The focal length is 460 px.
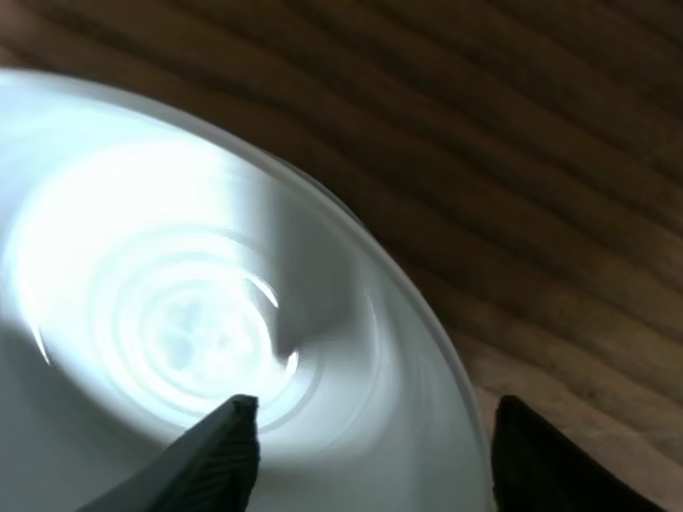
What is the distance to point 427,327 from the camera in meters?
0.104

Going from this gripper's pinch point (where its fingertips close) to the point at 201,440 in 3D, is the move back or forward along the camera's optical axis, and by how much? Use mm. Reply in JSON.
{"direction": "back", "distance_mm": 21}

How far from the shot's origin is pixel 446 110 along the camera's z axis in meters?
0.091

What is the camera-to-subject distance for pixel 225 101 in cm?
9.5

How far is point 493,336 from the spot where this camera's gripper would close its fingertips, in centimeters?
3.7

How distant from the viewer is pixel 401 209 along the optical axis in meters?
0.099

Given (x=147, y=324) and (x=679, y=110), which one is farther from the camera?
(x=147, y=324)

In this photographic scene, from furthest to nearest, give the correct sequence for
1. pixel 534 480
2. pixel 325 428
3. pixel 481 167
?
pixel 325 428 > pixel 481 167 > pixel 534 480

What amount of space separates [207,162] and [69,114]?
27 mm

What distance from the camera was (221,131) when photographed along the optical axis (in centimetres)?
9.6

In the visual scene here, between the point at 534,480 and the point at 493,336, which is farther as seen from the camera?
the point at 493,336

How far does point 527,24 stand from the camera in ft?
0.275

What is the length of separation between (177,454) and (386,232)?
58 millimetres

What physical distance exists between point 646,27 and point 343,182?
0.210ft

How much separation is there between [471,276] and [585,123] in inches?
1.53

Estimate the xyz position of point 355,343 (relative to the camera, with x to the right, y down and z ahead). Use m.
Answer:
(0.003, 0.020, 0.105)

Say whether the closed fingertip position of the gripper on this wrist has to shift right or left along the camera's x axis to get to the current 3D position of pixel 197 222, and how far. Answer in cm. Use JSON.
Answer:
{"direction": "left", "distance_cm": 3.4}

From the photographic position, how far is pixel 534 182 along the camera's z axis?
0.094 m

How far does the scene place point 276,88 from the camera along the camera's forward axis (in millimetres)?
93

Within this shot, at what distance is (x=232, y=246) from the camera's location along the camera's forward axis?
0.099 metres

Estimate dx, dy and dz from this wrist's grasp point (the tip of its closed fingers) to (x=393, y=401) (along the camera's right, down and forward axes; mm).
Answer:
(8, 0, 12)

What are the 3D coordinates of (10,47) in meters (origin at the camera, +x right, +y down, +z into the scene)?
(-0.067, -0.042, 0.096)

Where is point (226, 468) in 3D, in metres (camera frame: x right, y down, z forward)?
(-0.020, 0.036, 0.080)

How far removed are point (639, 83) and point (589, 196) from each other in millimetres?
23

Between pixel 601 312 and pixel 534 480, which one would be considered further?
pixel 601 312

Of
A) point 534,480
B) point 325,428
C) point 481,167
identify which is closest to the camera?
point 534,480

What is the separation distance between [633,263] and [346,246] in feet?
0.206
